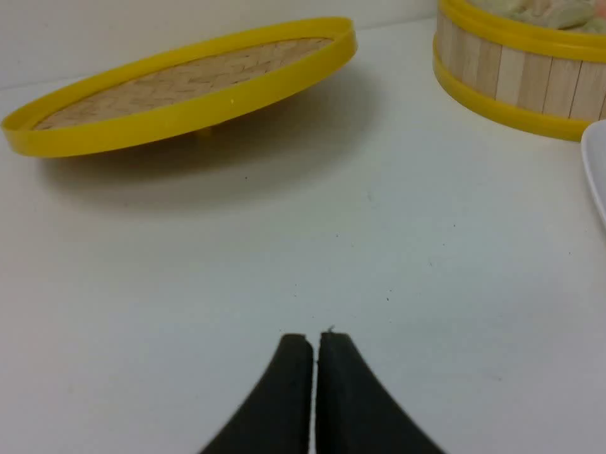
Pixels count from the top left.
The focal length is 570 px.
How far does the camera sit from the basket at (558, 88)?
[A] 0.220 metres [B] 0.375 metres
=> B
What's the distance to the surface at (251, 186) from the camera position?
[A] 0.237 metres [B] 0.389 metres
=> B
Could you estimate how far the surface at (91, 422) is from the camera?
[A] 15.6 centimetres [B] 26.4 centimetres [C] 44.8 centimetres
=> B
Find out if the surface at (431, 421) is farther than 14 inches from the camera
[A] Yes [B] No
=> B
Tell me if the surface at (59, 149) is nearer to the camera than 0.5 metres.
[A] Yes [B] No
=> A
